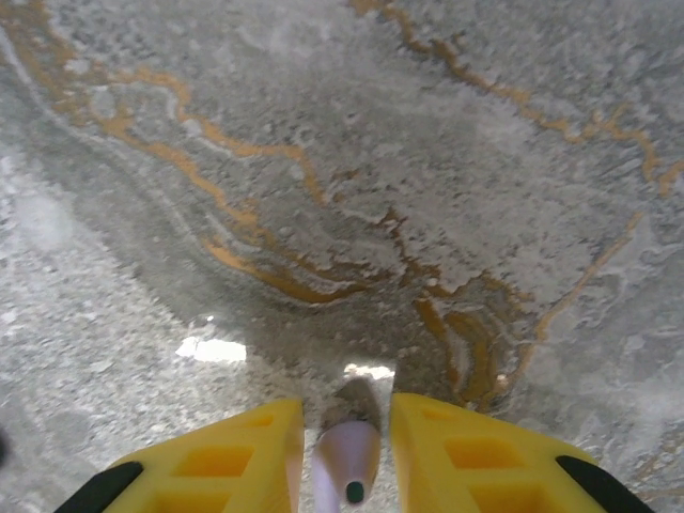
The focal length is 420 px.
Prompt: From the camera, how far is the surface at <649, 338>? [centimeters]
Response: 8.1 cm

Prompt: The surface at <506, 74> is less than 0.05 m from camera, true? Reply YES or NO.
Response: NO

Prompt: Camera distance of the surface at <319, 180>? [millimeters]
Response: 76 mm

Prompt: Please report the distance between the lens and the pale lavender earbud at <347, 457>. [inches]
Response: 3.4 in

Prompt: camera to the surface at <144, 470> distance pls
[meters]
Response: 0.062 m

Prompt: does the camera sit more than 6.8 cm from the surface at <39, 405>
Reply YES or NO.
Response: YES

